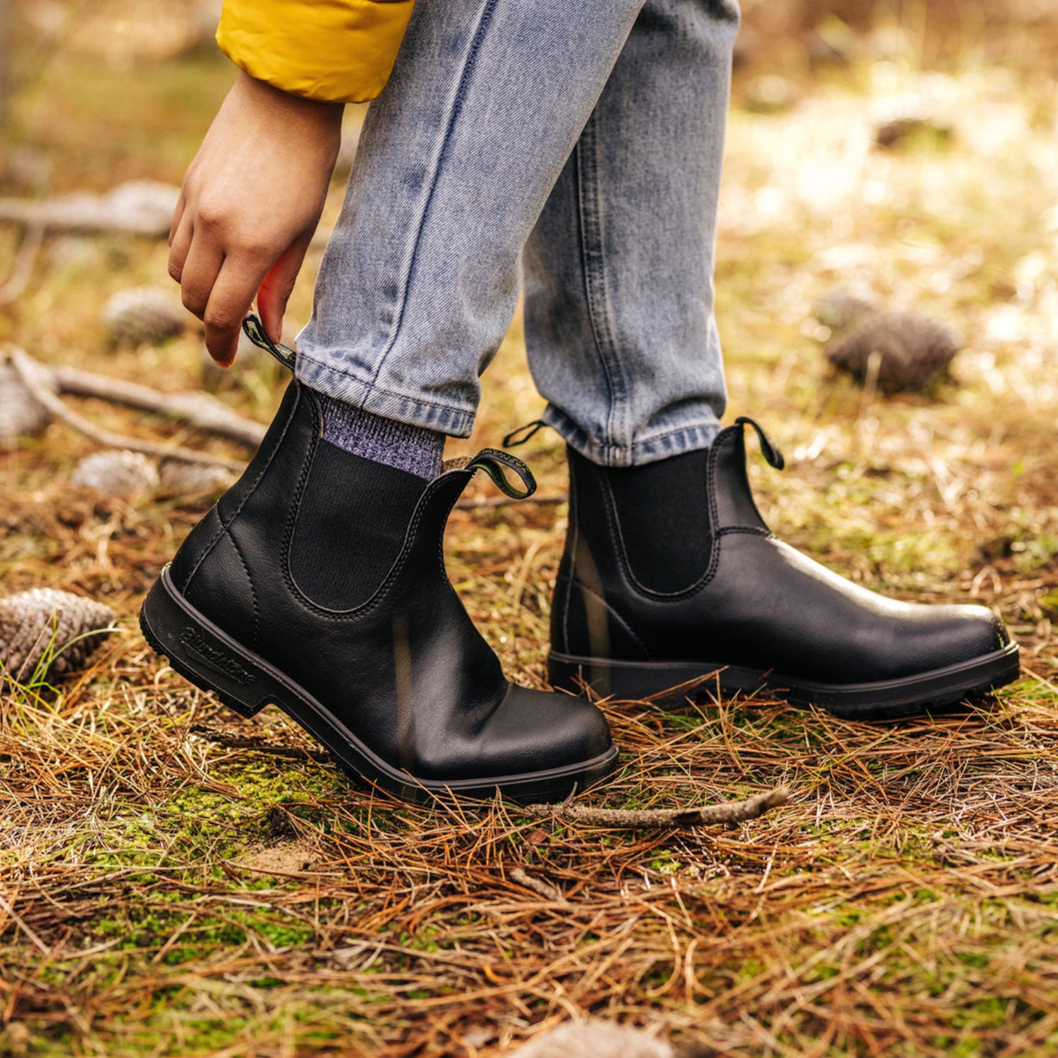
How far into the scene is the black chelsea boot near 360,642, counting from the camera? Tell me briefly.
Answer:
I'd estimate 80.8 cm.
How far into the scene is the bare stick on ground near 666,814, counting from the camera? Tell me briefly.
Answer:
I'd estimate 76.3 cm.
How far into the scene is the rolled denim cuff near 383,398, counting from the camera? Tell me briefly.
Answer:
I'd estimate 77.1 cm.
